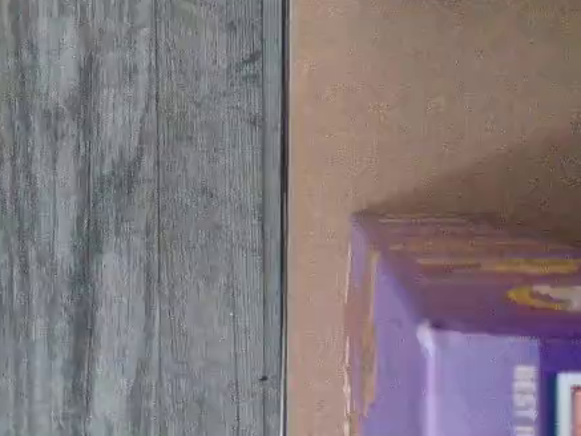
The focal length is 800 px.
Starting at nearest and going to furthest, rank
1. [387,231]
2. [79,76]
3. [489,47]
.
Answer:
[387,231]
[489,47]
[79,76]

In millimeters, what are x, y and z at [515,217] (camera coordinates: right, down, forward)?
(82, 0, 289)

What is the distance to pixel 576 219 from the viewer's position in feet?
0.943

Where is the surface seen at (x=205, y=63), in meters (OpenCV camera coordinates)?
(-0.038, -0.069, 0.359)

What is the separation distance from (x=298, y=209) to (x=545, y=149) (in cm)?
9.3

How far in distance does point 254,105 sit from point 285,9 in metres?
0.072

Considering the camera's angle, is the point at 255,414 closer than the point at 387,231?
No

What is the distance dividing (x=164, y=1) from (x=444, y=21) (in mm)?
135

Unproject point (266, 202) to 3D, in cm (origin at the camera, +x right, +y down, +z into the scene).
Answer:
(-1.1, -0.7, 36.3)

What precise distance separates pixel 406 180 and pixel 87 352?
173mm

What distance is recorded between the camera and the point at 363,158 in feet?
0.954

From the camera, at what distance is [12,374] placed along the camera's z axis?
373 mm

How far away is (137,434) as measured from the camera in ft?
1.222

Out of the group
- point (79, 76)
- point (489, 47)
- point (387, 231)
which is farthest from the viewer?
point (79, 76)

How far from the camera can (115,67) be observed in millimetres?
361

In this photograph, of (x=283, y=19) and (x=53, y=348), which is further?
(x=53, y=348)

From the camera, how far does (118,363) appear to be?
371 millimetres

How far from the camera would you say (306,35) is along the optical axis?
0.947ft

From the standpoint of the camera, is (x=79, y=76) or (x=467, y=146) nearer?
(x=467, y=146)

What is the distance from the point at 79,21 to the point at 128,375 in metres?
0.159

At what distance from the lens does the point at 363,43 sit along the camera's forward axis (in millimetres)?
287

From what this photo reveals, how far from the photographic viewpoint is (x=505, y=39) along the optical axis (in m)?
0.284

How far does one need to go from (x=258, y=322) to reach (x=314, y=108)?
11.8 cm
